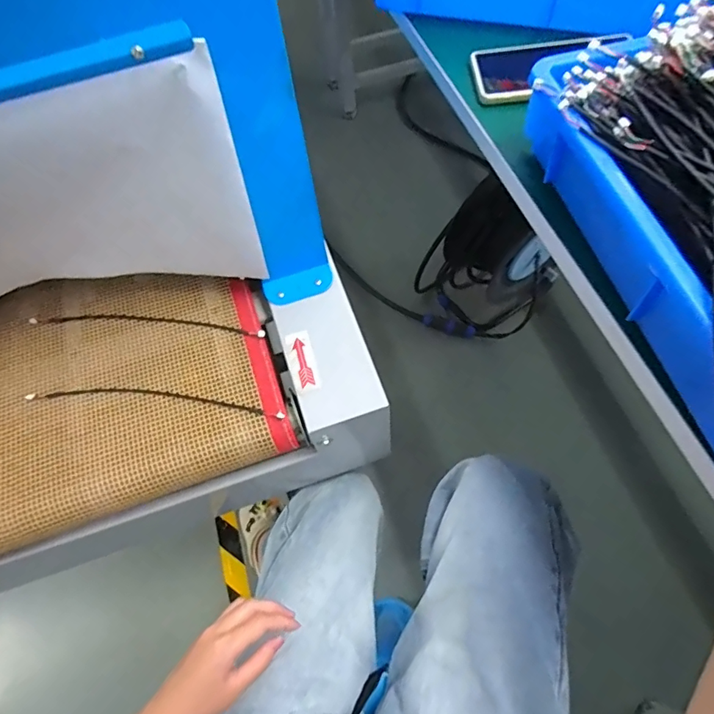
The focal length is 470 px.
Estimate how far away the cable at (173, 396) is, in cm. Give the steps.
Opposite edges: (30, 393), (284, 412)
Real size ≈ 27.3 cm
Apparent size = √((284 − 30)² + (412 − 393)²) = 255 px
Distance from the camera = focal length × real size ÷ apparent size = 470 × 27.3 ÷ 255 = 50.3 cm
